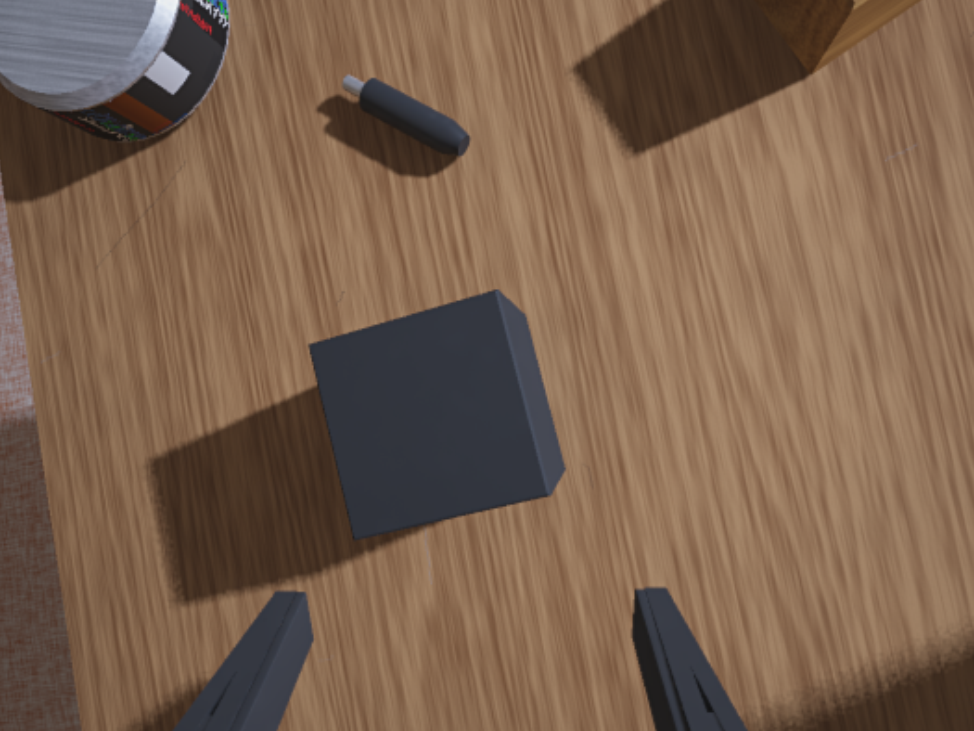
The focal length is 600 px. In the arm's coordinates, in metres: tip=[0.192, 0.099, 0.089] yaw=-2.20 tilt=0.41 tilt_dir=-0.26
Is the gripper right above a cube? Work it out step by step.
Cube: pixel (436, 414)
Going straight down, the gripper lands at: (532, 515)
Error right in the image ≈ -0.018 m
Error up in the image ≈ 0.038 m
Image right, in the arm's axes = (cos(yaw), sin(yaw)) = (cos(-2.20), sin(-2.20)) = (-0.589, -0.808)
Image up, in the arm's axes = (-sin(yaw), cos(yaw)) = (0.808, -0.589)
Move = error right × image right + error up × image up = -0.018 × (-0.589, -0.808) + 0.038 × (0.808, -0.589) = (0.041, -0.008) m
Target = tip + move = (0.192, 0.099) + (0.041, -0.008) = (0.233, 0.091) m
Distance to move = √(0.041² + (-0.008)²) = 0.042 m
Lined up (within 0.02 m)? 0.042 ≥ 0.02, so no
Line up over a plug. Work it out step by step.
Plug: pixel (409, 115)
Going straight down, the gripper lands at: (532, 515)
Error right in the image ≈ -0.039 m
Error up in the image ≈ 0.140 m
Image right, in the arm's axes = (cos(yaw), sin(yaw)) = (cos(-2.20), sin(-2.20)) = (-0.589, -0.808)
Image up, in the arm's axes = (-sin(yaw), cos(yaw)) = (0.808, -0.589)
Move = error right × image right + error up × image up = -0.039 × (-0.589, -0.808) + 0.140 × (0.808, -0.589) = (0.136, -0.051) m
Target = tip + move = (0.192, 0.099) + (0.136, -0.051) = (0.328, 0.048) m
Distance to move = √(0.136² + (-0.051)²) = 0.145 m
Lined up to begin with (within 0.02 m)? 0.145 ≥ 0.02, so no
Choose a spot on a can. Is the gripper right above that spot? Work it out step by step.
Can: pixel (102, 26)
Going straight down, the gripper lands at: (532, 515)
Error right in the image ≈ -0.140 m
Error up in the image ≈ 0.170 m
Image right, in the arm's axes = (cos(yaw), sin(yaw)) = (cos(-2.20), sin(-2.20)) = (-0.589, -0.808)
Image up, in the arm's axes = (-sin(yaw), cos(yaw)) = (0.808, -0.589)
Move = error right × image right + error up × image up = -0.140 × (-0.589, -0.808) + 0.170 × (0.808, -0.589) = (0.220, 0.013) m
Target = tip + move = (0.192, 0.099) + (0.220, 0.013) = (0.412, 0.112) m
Distance to move = √(0.220² + 0.013²) = 0.220 m
Lined up (within 0.02 m)? 0.220 ≥ 0.02, so no
